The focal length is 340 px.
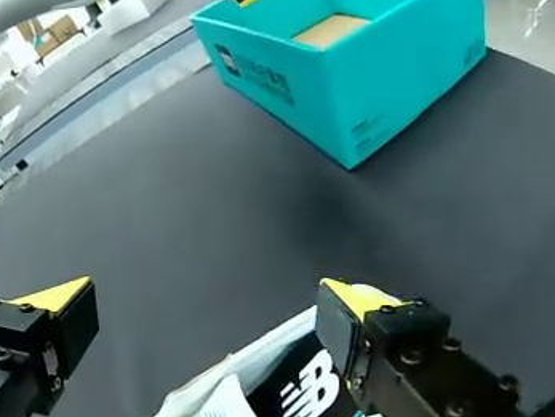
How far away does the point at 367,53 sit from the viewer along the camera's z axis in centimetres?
27.2

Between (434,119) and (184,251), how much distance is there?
0.322 metres

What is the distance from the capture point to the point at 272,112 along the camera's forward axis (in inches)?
18.04

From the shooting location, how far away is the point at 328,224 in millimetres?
320

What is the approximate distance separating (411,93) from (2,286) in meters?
0.651

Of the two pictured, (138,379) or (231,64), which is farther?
(231,64)

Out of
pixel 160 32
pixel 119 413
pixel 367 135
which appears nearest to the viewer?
pixel 119 413

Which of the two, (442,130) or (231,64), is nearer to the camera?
(442,130)

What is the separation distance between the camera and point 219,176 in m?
0.416

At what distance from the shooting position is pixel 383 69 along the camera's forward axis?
0.964 feet

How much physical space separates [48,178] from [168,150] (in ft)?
1.097

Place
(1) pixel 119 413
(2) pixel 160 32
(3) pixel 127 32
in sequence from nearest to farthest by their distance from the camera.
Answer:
1. (1) pixel 119 413
2. (2) pixel 160 32
3. (3) pixel 127 32

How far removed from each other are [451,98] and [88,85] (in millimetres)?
1102

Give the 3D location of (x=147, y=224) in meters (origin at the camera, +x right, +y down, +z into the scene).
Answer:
(-0.162, 0.023, 0.402)

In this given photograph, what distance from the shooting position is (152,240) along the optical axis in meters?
0.379

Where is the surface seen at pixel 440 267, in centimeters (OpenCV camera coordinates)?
(13.7, 5.2, 25.5)

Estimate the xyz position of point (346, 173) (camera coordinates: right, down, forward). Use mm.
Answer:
(74, -36, 353)

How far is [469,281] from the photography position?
0.777ft

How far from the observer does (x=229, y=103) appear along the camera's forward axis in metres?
0.530

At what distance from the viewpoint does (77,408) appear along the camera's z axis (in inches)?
9.83

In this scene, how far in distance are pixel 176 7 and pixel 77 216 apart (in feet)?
4.415

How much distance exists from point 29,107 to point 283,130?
1414 millimetres
